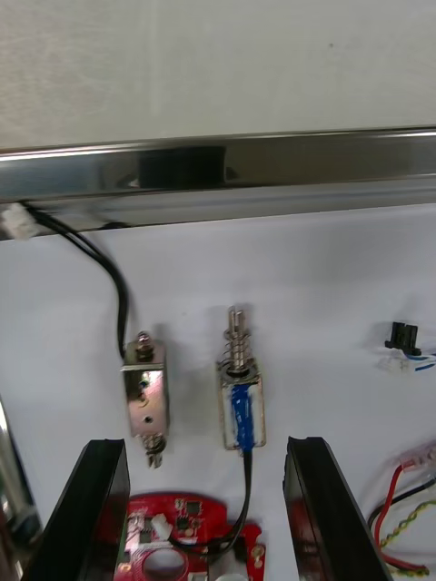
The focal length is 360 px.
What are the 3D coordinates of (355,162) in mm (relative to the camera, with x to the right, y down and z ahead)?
(35, -28, 85)

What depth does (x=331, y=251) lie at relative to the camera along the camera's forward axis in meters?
0.123

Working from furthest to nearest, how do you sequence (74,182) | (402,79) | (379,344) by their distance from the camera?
1. (379,344)
2. (402,79)
3. (74,182)

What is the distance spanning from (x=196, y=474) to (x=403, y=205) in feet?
0.431

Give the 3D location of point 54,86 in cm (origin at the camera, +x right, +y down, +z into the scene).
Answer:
(-4.5, -5.7, 10.3)

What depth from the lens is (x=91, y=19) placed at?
0.099 meters

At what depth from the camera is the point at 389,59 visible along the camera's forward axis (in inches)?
4.26

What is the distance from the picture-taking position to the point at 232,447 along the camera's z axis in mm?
129

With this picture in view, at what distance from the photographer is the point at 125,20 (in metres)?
0.099

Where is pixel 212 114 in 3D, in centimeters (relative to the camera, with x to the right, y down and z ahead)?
(0.1, -5.1, 10.9)

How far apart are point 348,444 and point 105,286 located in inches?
4.70

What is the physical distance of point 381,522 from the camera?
0.159 metres

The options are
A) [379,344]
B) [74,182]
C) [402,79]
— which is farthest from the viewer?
[379,344]

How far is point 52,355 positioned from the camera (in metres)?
0.126

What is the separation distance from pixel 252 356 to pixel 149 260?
51 millimetres

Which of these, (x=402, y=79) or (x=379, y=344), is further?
(x=379, y=344)

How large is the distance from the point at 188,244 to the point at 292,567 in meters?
0.169

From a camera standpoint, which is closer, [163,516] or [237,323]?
[237,323]

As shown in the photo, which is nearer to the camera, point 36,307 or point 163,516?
point 36,307

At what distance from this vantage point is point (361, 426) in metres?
0.148

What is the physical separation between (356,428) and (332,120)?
0.120 metres

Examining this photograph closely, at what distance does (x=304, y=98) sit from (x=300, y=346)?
3.33 inches

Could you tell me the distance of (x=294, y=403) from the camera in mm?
141
